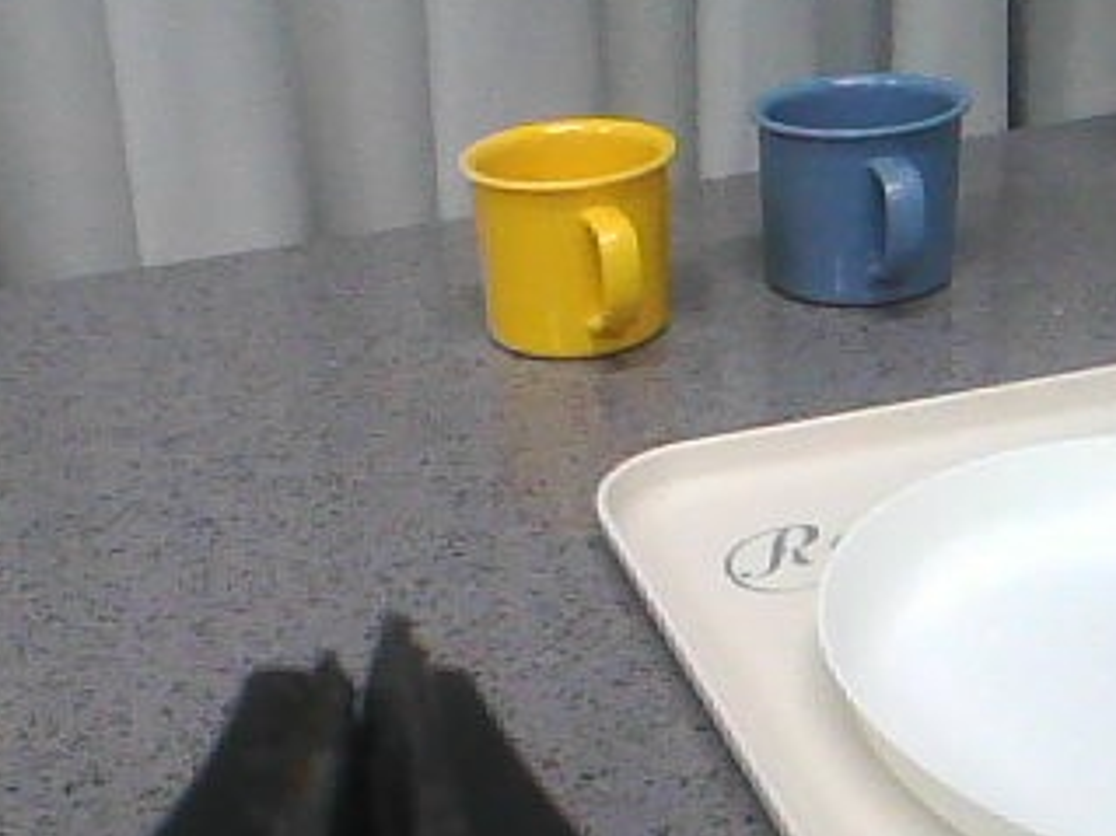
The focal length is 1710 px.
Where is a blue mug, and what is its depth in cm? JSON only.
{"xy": [858, 148], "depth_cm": 60.6}
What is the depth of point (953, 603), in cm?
44.3
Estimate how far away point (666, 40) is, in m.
0.784
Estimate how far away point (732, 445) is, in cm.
52.0
